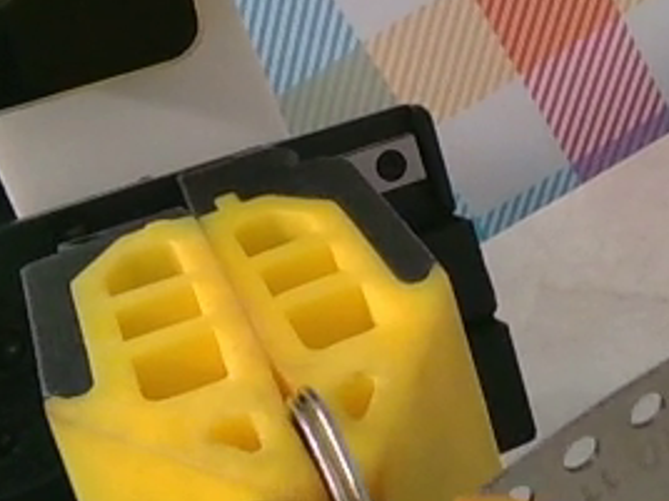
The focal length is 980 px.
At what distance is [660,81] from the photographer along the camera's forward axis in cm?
74.5

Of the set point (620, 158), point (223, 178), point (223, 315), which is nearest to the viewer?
point (223, 315)

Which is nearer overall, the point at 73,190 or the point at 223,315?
the point at 223,315

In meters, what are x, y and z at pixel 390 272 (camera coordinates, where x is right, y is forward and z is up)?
(0.007, 0.123, -0.003)

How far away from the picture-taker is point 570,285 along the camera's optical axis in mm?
629

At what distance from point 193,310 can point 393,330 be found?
0.028 meters

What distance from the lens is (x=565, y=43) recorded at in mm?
725

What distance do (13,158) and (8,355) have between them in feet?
0.109

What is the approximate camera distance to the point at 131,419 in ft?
0.355

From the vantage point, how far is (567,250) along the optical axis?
0.660m

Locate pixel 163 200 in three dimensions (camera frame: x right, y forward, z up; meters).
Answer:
(-0.028, 0.165, 0.009)

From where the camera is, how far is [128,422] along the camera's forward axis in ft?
0.354

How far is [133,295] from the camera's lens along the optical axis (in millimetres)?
129

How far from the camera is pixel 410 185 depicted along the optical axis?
0.185 meters

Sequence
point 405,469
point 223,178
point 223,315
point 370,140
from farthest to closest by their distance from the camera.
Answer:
1. point 370,140
2. point 223,178
3. point 223,315
4. point 405,469

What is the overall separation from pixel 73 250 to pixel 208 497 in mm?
57

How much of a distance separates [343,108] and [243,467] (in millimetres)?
649

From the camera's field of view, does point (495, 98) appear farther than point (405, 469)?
Yes

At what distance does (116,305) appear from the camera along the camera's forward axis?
0.127 metres

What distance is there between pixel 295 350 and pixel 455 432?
0.067 ft

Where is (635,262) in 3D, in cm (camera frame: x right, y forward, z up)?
(18.7, 60.8, -0.7)

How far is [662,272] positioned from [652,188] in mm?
93
